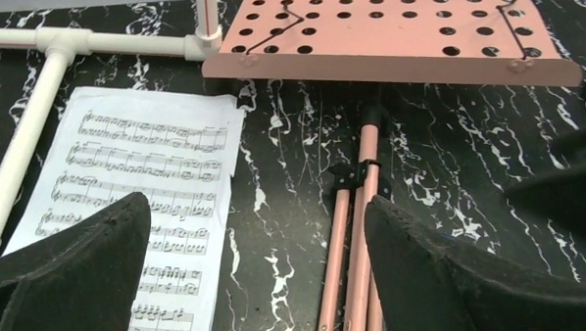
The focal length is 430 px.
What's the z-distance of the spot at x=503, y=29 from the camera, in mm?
522
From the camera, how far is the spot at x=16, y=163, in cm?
42.7
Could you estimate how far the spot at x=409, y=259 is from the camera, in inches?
4.3
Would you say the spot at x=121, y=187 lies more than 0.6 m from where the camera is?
nope
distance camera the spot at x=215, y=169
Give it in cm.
47.4
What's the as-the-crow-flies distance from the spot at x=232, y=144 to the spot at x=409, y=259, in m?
0.400
